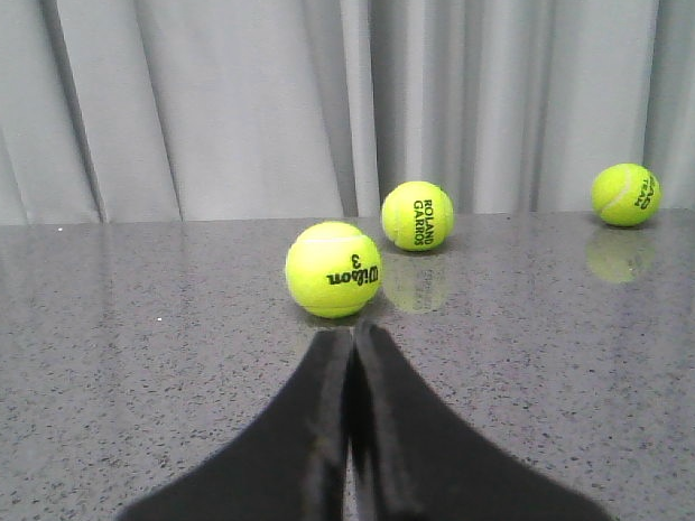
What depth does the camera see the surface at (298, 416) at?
The depth is 3.2 in.
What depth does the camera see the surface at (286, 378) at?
The depth is 12.7 in.
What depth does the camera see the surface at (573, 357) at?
The depth is 13.1 in.
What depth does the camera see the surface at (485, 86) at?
The depth is 24.1 in.
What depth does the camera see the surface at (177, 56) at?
The depth is 23.7 in.
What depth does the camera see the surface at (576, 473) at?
The depth is 9.6 in.
